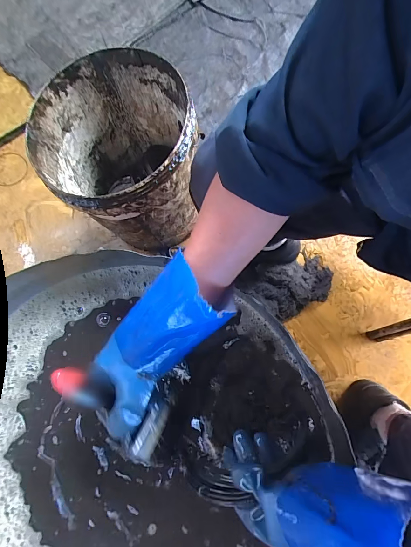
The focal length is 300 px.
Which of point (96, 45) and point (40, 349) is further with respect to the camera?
point (96, 45)

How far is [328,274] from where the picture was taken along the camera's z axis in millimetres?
731

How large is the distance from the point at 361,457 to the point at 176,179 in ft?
2.04

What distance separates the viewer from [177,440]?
0.40 m

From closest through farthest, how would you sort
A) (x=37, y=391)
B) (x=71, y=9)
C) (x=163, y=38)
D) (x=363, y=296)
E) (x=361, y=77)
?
1. (x=361, y=77)
2. (x=37, y=391)
3. (x=363, y=296)
4. (x=163, y=38)
5. (x=71, y=9)

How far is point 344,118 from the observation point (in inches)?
7.91

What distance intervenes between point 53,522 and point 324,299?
0.64m

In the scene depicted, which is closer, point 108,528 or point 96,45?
point 108,528

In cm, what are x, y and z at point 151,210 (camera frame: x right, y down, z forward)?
(-10.5, -12.3, 58.1)

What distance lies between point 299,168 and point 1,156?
3.198ft

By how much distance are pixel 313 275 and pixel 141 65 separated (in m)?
0.58

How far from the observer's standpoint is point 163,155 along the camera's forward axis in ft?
2.36

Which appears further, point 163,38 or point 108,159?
point 163,38

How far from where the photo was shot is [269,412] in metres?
0.40

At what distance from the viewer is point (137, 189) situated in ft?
1.62

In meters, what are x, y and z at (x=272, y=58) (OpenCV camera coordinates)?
(0.183, -0.586, 0.807)

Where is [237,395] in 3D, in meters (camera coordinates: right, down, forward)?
(0.044, 0.168, 0.409)

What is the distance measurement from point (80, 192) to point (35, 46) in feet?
2.23

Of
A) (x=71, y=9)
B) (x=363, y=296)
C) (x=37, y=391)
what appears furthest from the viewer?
(x=71, y=9)

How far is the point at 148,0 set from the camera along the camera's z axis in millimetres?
885

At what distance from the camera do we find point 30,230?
0.84m

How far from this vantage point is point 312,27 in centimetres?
21.9

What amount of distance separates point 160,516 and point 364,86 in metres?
0.50
